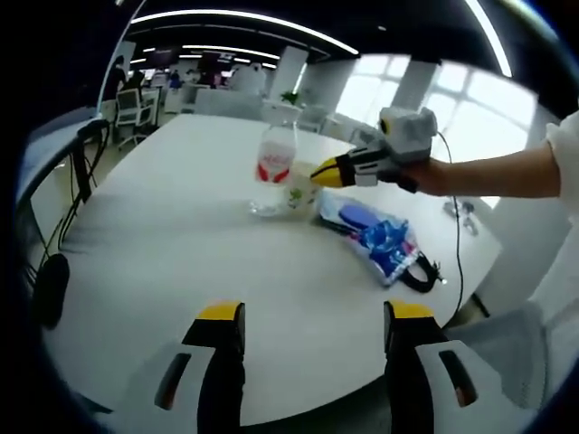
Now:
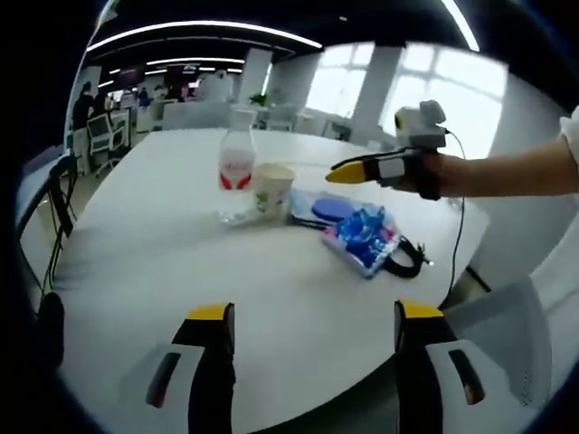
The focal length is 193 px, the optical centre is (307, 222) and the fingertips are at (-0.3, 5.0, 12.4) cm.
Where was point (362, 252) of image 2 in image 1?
[383, 262]
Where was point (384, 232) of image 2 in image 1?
[405, 245]
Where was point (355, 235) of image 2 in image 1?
[378, 244]
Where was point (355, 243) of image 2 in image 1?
[378, 252]
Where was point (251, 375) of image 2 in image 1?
[259, 370]
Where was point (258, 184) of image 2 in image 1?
[293, 181]
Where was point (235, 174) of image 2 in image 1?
[275, 167]
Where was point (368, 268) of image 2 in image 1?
[387, 278]
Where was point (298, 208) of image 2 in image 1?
[326, 210]
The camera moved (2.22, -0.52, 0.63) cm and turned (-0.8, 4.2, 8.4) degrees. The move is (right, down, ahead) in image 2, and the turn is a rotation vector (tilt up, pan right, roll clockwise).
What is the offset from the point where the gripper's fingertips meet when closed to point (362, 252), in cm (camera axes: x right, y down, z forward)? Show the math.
In image 1: (383, 262)
Lens distortion: too large to triangulate
Depth ≈ 28.6 cm
Right of the camera ≈ 8.4 cm
Down from the camera ≈ 4.6 cm
Offset = (right, down, depth) − fingertips = (8.4, 4.6, 28.6) − (-0.3, 5.0, 12.4) = (8.7, -0.4, 16.2) cm
Between the fingers? no
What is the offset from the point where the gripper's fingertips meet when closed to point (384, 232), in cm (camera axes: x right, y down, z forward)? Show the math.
In image 1: (405, 245)
Lens distortion: small
Without the rotation = (405, 245) rotated by (0.8, -4.2, -8.4) degrees = (390, 229)
Parallax in x = 390 − 384 = 6 px, too small to triangulate
Depth ≈ 33.8 cm
Right of the camera ≈ 14.4 cm
Down from the camera ≈ 1.8 cm
Offset = (right, down, depth) − fingertips = (14.4, 1.8, 33.8) − (-0.3, 5.0, 12.4) = (14.7, -3.2, 21.4) cm
Between the fingers? no
